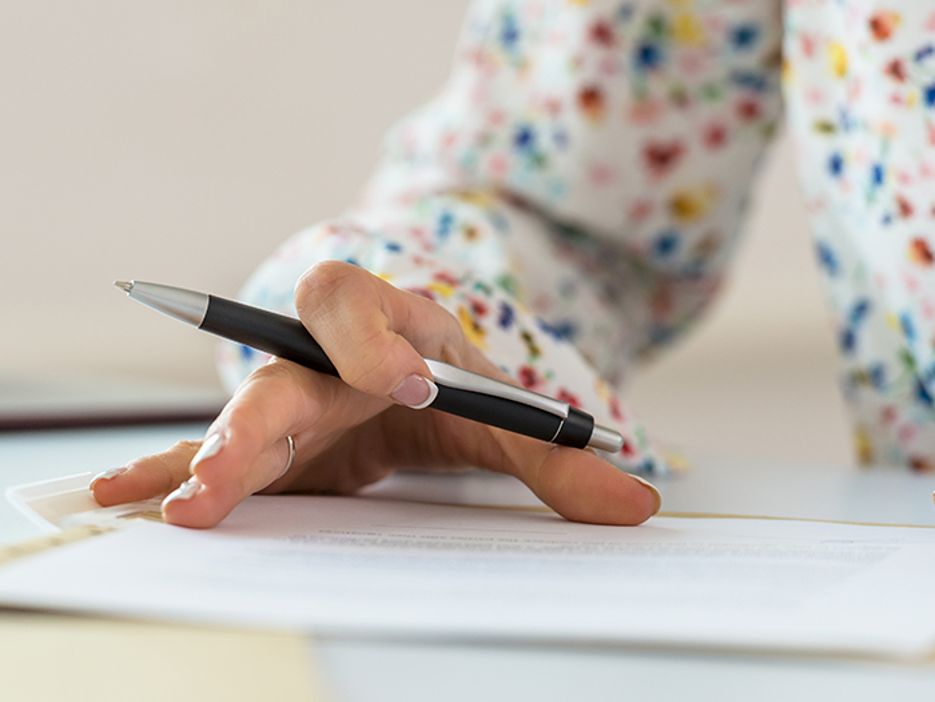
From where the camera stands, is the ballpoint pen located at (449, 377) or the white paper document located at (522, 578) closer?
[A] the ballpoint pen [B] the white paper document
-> B
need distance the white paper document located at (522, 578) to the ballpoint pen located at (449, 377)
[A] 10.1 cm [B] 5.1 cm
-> A
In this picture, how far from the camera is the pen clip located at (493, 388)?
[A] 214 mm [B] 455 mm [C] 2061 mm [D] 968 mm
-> B
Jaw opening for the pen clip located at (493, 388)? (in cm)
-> 0.5 cm
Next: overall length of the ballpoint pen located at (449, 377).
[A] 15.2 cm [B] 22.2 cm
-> A
